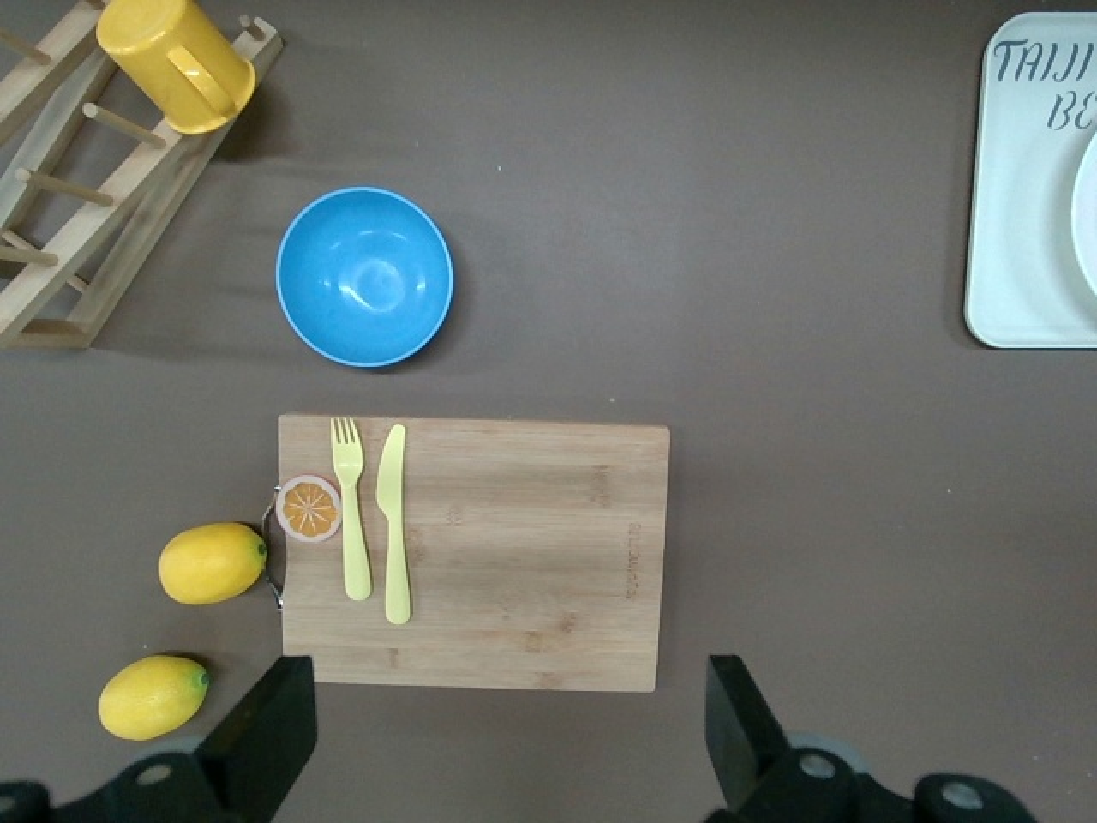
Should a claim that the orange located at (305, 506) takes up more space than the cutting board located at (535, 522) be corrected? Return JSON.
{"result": "yes"}

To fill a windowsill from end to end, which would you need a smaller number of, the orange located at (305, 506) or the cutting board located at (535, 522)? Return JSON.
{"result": "the cutting board"}

